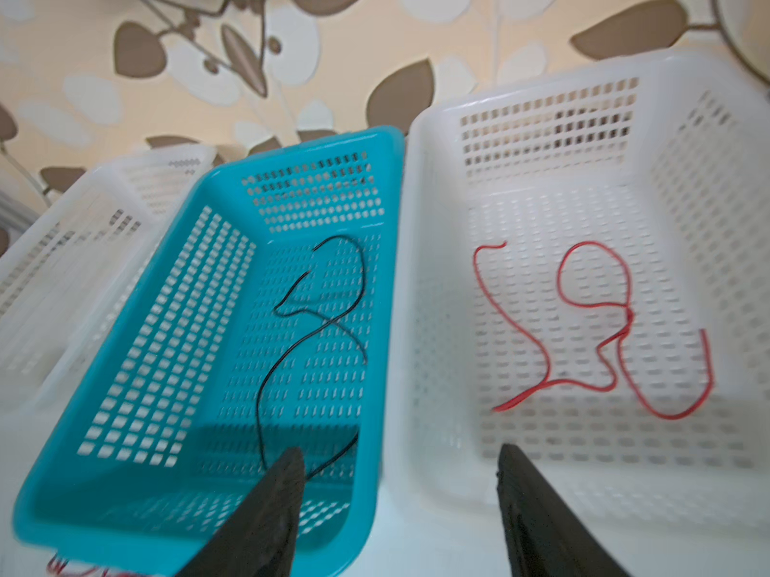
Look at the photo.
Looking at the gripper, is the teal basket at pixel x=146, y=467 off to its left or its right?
Left

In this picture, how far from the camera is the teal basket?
Around 29.3 cm

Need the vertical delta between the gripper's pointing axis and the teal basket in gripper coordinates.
Down: 18.3 cm

